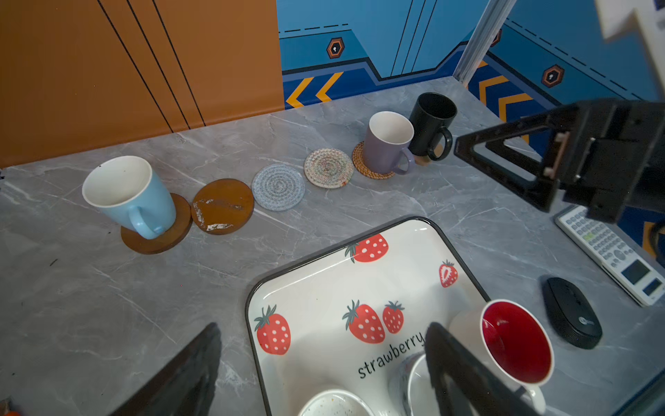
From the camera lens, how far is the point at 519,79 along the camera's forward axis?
0.631m

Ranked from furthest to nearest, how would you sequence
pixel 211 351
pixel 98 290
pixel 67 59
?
pixel 67 59, pixel 98 290, pixel 211 351

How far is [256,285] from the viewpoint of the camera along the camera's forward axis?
35.2 cm

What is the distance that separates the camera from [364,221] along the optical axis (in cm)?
44.4

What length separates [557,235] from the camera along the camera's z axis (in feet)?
1.497

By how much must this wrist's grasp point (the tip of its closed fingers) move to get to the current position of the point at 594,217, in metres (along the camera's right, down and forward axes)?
(0.170, -0.043, 0.051)

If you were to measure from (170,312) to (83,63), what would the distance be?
1.400 feet

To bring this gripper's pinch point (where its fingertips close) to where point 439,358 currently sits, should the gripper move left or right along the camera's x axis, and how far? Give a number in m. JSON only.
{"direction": "right", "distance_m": 0.042}

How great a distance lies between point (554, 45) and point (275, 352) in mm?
847

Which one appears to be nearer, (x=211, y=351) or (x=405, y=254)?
(x=211, y=351)

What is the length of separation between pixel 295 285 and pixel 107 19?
49.9 cm

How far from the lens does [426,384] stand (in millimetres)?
291

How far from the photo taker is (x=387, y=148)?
0.431 m

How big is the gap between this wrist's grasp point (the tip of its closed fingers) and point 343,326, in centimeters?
27.9

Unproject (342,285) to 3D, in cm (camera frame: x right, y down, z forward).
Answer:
(2.9, 12.2, 37.6)

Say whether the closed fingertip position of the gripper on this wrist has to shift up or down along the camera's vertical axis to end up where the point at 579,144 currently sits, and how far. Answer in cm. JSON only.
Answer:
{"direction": "up", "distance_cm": 8.4}

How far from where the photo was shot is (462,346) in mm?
77

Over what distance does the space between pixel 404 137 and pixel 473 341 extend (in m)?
0.340

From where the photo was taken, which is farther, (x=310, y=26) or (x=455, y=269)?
(x=310, y=26)

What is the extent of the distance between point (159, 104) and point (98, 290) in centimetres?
35.2

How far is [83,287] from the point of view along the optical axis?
0.351 meters

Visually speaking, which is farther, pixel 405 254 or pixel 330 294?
pixel 405 254

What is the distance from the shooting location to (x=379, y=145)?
0.434 meters

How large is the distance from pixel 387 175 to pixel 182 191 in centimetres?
41.2

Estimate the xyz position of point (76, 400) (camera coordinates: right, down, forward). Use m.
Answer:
(-0.305, 0.226, 0.286)

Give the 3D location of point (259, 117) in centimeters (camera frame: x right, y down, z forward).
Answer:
(-16.0, -19.9, 57.4)

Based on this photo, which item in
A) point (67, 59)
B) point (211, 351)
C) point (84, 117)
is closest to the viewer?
point (211, 351)
